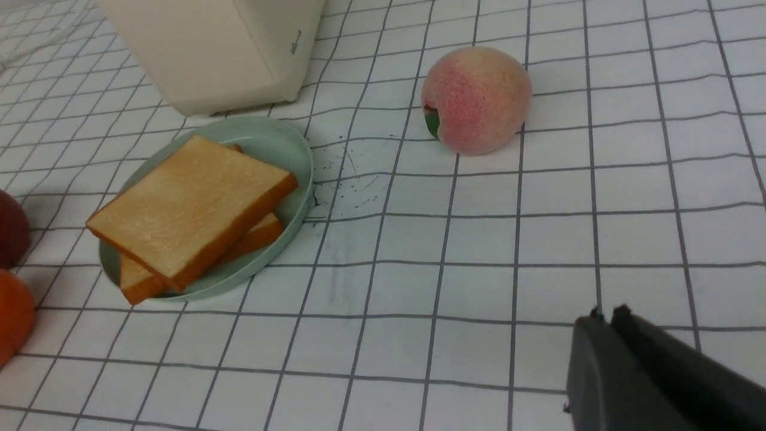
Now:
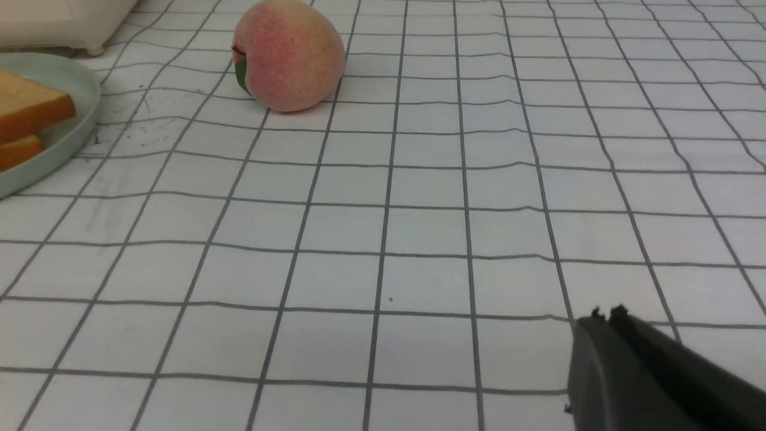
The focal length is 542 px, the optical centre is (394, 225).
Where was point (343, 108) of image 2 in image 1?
[532, 140]
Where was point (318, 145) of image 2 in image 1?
[514, 191]
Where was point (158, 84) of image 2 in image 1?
[355, 134]
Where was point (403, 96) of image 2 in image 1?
[595, 115]
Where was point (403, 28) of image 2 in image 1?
[583, 18]
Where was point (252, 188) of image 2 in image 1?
[460, 250]
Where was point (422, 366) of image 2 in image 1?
out of view
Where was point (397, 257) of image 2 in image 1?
hidden
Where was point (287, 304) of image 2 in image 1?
[516, 383]
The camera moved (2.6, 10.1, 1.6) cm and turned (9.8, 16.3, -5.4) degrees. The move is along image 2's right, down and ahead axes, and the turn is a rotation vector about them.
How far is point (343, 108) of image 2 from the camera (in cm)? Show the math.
Match in image 1: (532, 140)
Lens distortion: small
Corrected for the turn = (532, 140) rotated by (-9.8, -16.3, 5.4) degrees = (377, 241)
Parallax in y = 241 − 108 = 133 px
Pixels from centre = 241 − 225 = 16 px
Depth = (focal length × move down − pixels from centre × move ahead) / parallax = (542 × 10.1 − 16 × 1.6) / 133 = (5474.2 − 25.6) / 133 = 5448.6 / 133 = 41.0 cm
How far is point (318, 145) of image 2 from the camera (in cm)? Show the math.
Match in image 1: (514, 191)
Lens distortion: small
Corrected for the turn = (514, 191) rotated by (-9.8, -16.3, 5.4) degrees = (356, 288)
Parallax in y = 288 − 145 = 143 px
Pixels from centre = 288 − 225 = 63 px
Depth = (focal length × move down − pixels from centre × move ahead) / parallax = (542 × 10.1 − 63 × 1.6) / 143 = (5474.2 − 100.8) / 143 = 5373.4 / 143 = 37.6 cm
